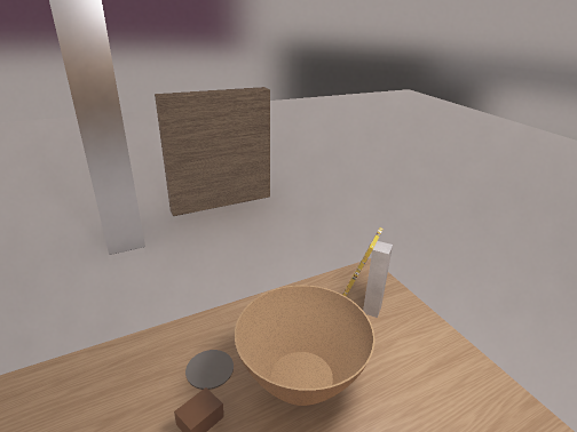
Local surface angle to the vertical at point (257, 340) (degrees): 28
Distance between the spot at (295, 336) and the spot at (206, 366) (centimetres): 19
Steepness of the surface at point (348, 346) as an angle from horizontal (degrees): 61
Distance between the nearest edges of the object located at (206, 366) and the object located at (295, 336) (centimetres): 6
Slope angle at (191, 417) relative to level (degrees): 0
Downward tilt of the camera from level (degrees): 29
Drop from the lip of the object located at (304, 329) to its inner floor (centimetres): 12
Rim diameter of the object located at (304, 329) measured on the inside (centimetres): 24
